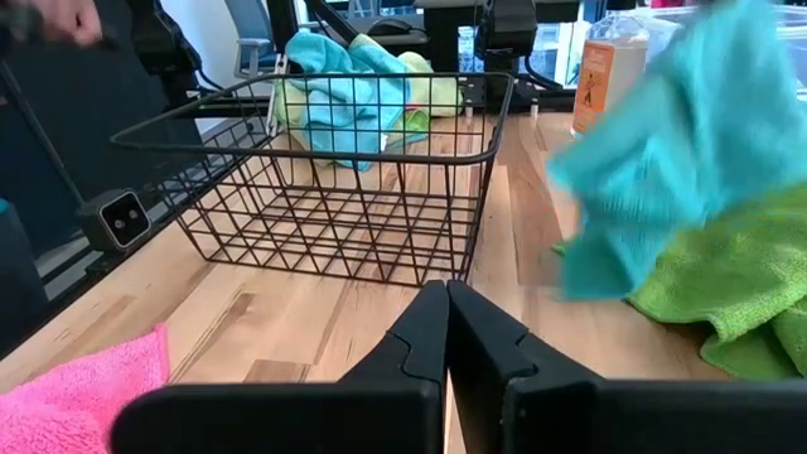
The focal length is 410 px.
Q: If the wrist turned the camera away from the blue towel near [696, 145], would it be turning left or right?
A: Left.
Q: Poking the lime green towel near [726, 279] so it moves away from the image's vertical centre line: right or left side?
A: Left.
